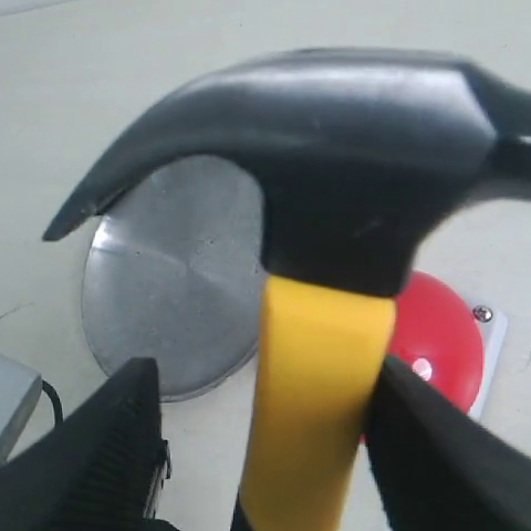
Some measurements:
Laterally, the red button at (440, 333) lies away from the gripper tips by 87 mm right.
The approach depth from the fingertips to the red button at (440, 333) is about 126 mm.
